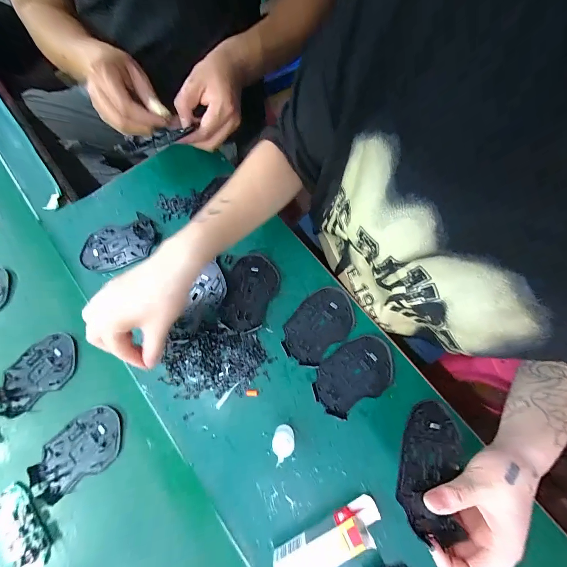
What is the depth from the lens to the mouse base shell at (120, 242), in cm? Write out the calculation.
Edge pixels: (80, 261), (157, 228)
True span across the line of sight ≈ 12.9 cm
Apparent span = √((157 - 80)² + (261 - 228)²) = 84 px
Focal length ≈ 270 px
Distance = focal length · true span / apparent span = 270 · 12.9 / 84 = 41.5 cm
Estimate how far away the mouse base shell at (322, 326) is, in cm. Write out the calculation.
Edge pixels: (287, 355), (348, 297)
True span across the line of sight ≈ 11.7 cm
Apparent span = √((348 - 287)² + (355 - 297)²) = 84 px
Distance = focal length · true span / apparent span = 270 · 11.7 / 84 = 37.6 cm
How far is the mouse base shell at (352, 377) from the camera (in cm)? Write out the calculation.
Edge pixels: (317, 401), (390, 349)
True span across the line of sight ≈ 11.6 cm
Apparent span = √((390 - 317)² + (401 - 349)²) = 90 px
Distance = focal length · true span / apparent span = 270 · 11.6 / 90 = 34.8 cm
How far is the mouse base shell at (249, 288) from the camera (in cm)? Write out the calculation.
Edge pixels: (249, 254), (249, 331)
True span across the line of sight ≈ 11.0 cm
Apparent span = 331 - 254 = 77 px
Distance = focal length · true span / apparent span = 270 · 11.0 / 77 = 38.6 cm
